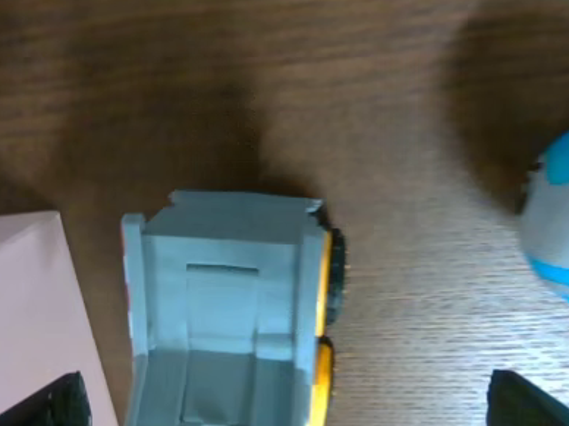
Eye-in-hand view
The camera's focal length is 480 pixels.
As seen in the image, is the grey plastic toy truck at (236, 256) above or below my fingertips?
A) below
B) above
B
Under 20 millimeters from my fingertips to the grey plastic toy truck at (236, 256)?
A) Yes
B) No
B
